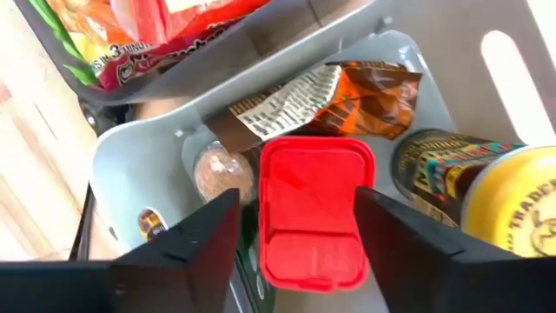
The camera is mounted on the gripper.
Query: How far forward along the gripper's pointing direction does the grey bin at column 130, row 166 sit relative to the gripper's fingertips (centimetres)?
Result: 4.0 cm.
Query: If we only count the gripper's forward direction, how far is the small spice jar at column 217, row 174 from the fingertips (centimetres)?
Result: 3.4 cm.
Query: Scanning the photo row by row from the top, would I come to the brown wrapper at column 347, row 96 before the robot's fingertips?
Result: Yes.
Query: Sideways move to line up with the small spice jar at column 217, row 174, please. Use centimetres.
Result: 4.0 cm left.
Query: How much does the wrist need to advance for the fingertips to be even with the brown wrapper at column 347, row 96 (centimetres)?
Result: 5.8 cm.
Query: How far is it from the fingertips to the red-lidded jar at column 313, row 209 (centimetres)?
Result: 0.9 cm.
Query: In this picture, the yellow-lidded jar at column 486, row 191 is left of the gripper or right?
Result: Right.
